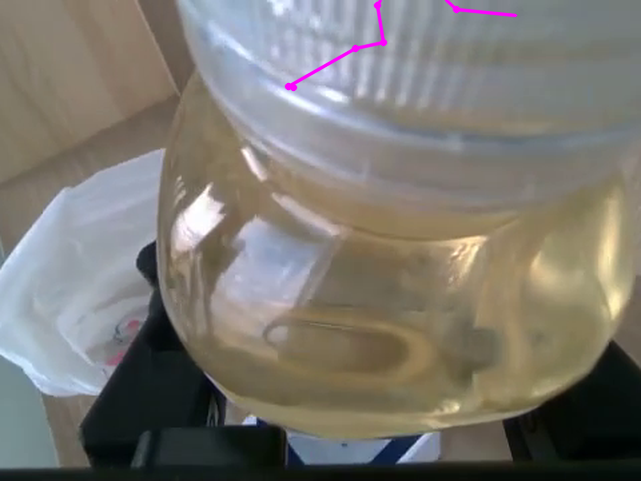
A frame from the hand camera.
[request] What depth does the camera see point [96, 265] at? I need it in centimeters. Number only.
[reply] 41.7
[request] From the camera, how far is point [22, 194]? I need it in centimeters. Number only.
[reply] 65.1
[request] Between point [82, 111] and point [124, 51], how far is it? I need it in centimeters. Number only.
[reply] 11.4
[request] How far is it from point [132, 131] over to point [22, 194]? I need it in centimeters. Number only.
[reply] 19.3
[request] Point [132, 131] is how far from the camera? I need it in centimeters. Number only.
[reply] 71.8
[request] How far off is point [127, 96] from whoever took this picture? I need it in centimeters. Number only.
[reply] 68.7
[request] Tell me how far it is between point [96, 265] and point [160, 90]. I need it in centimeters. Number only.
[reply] 40.0
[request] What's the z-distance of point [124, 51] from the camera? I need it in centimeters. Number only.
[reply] 64.9
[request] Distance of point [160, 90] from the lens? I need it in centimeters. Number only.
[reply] 70.8
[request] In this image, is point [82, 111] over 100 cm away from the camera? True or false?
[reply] false
